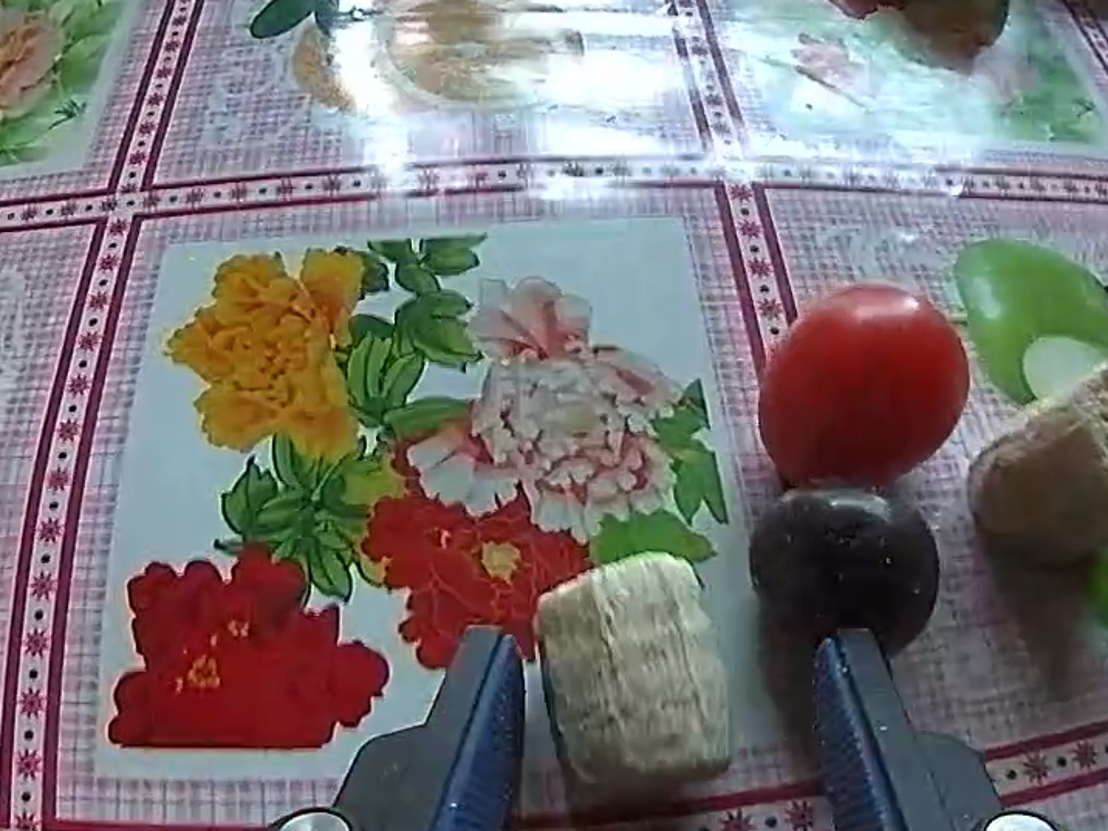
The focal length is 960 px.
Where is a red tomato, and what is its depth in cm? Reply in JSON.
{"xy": [864, 392], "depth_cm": 13.5}
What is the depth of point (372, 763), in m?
0.09
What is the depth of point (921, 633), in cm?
14.1
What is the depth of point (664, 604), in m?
0.11
